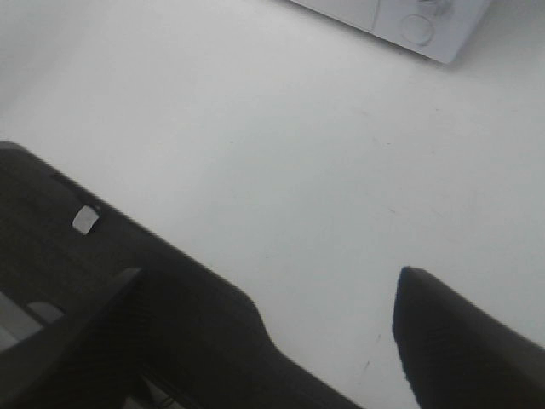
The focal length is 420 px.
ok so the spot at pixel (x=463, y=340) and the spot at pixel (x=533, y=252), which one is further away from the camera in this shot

spot at pixel (x=533, y=252)

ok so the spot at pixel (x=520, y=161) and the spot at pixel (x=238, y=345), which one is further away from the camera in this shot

spot at pixel (x=520, y=161)

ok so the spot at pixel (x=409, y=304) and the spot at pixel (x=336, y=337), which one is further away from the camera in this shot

spot at pixel (x=336, y=337)

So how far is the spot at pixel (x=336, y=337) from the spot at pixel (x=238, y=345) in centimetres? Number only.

8.4

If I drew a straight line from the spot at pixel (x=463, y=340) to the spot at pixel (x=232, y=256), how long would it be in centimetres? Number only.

32.6

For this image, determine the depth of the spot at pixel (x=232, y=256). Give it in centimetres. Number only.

40.0

